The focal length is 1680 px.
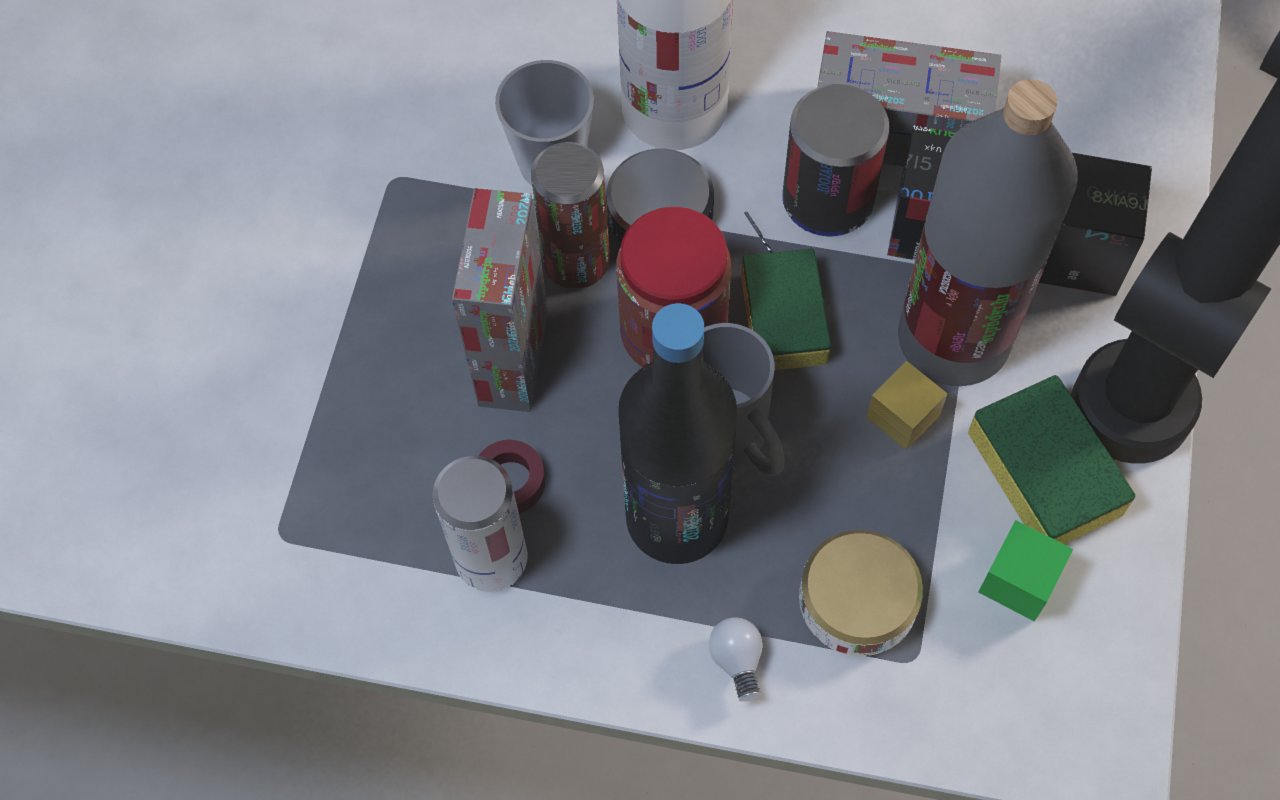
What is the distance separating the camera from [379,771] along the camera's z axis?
6.688 feet

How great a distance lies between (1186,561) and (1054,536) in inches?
40.37

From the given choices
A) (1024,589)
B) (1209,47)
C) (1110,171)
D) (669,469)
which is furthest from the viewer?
(1209,47)

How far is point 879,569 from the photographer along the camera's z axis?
46.72 inches

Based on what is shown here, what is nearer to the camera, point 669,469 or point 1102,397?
point 669,469

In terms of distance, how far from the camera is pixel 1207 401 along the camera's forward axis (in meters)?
2.227

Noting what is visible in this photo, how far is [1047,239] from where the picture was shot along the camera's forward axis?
1.105 metres

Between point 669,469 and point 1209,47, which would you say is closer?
point 669,469

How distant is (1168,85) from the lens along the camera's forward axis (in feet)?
4.592

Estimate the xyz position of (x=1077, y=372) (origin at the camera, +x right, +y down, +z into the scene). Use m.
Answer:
(0.335, -0.021, 1.289)

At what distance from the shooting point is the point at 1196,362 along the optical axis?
1.109 meters

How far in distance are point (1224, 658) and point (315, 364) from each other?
4.237 feet

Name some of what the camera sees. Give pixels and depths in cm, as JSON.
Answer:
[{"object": "block", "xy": [906, 405], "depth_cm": 123.6}, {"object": "can", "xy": [481, 522], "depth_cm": 110.2}]

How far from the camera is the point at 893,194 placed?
1359 millimetres

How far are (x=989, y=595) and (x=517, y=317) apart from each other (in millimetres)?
392

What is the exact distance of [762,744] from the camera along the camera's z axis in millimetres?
1172

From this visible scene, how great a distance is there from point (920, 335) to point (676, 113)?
268 millimetres

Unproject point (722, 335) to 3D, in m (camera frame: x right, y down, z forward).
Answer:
(0.059, -0.046, 1.205)
